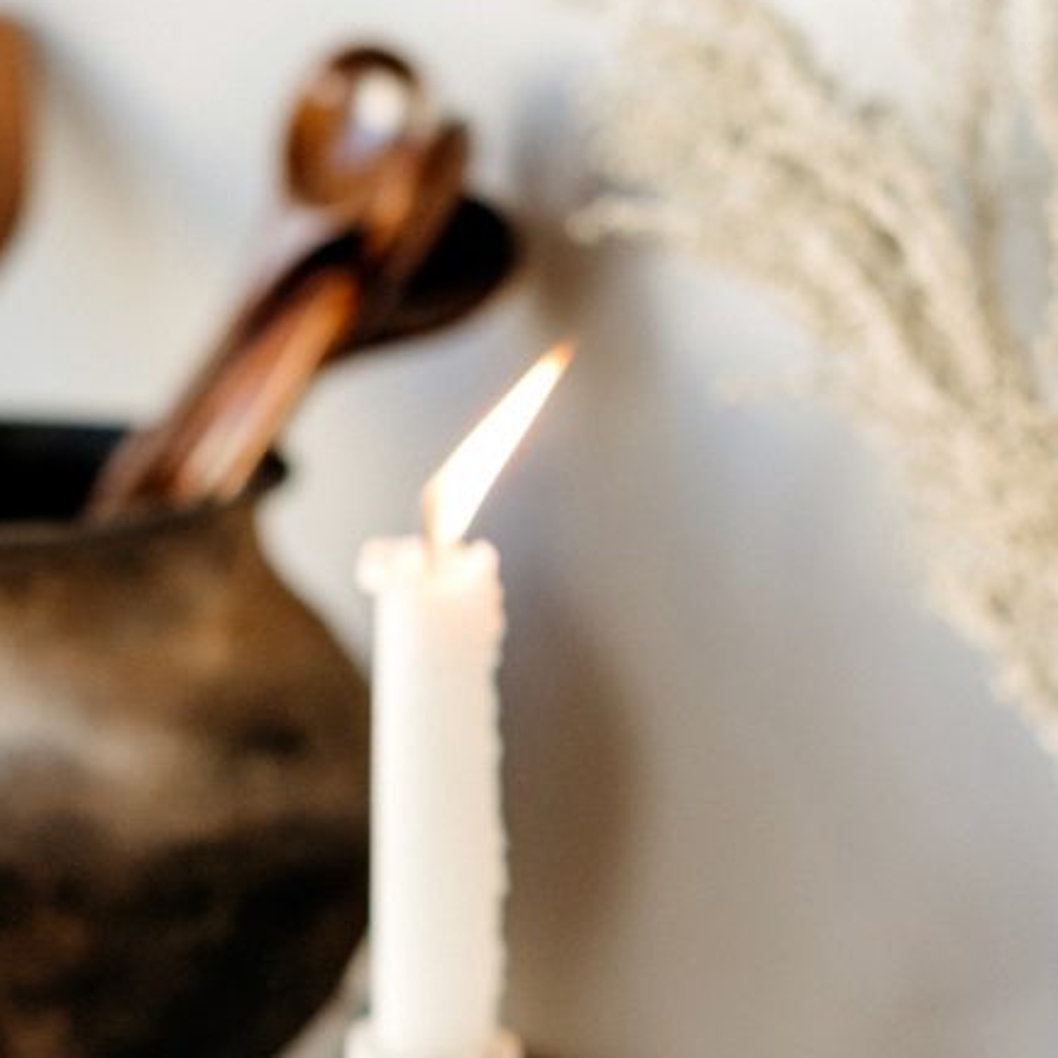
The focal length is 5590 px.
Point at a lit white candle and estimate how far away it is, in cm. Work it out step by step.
Location: (443, 756)
Endpoints: (419, 1056), (550, 353)
Size in the image = √((550 - 419)² + (1056 - 353)²) = 715 px
Real size ≈ 12.9 cm
Distance from the camera = focal length × real size / size in the image = 5590 × 12.9 / 715 = 100.9 cm
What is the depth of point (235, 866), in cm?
119.2
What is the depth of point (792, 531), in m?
1.235
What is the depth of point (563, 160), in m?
1.258
